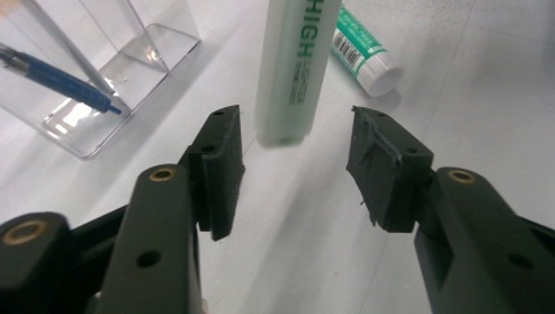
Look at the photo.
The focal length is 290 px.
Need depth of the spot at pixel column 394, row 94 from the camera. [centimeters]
About 18.6 cm from the camera.
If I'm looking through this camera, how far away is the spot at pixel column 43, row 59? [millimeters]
Around 138 mm.
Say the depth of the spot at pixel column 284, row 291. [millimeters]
Approximately 135 mm.
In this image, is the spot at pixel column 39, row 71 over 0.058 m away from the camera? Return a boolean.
true
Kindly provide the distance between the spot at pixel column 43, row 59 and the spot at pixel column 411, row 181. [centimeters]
It comes to 17.2 cm.
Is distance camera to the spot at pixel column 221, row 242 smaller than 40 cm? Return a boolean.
true
